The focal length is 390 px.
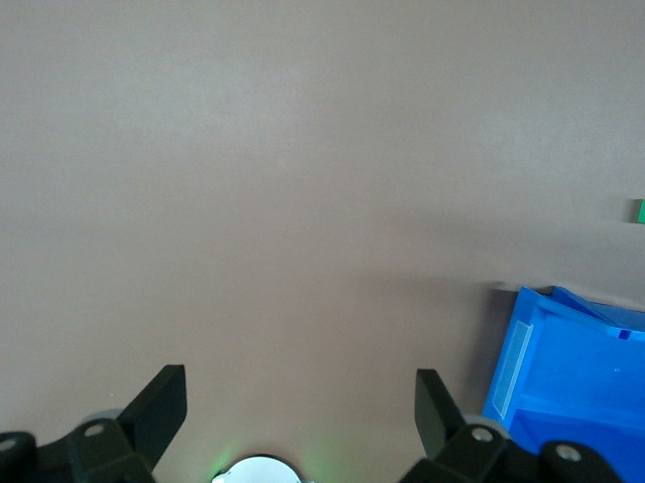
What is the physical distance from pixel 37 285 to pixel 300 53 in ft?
1.89

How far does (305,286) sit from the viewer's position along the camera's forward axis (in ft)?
2.06

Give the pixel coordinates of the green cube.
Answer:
(640,210)

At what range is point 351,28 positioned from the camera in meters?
0.54

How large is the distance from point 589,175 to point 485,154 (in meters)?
0.15

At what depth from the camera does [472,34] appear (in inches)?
21.11

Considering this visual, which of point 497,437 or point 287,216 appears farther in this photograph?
point 287,216

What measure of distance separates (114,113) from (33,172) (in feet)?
0.55

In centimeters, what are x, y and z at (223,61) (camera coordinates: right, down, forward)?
(-14.8, -26.6, 56.0)

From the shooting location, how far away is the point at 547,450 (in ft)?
0.32

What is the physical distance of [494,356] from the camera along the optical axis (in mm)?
634

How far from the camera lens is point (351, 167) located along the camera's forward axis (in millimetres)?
585

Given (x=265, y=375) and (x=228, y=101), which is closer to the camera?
(x=228, y=101)

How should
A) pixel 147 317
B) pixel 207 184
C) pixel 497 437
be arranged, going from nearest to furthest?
pixel 497 437, pixel 207 184, pixel 147 317

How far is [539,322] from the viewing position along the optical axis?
0.55 metres

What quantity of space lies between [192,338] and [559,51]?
27.80 inches

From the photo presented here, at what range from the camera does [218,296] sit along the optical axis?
641 mm

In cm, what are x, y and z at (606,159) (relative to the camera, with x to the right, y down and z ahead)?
(40.7, -12.5, 56.1)
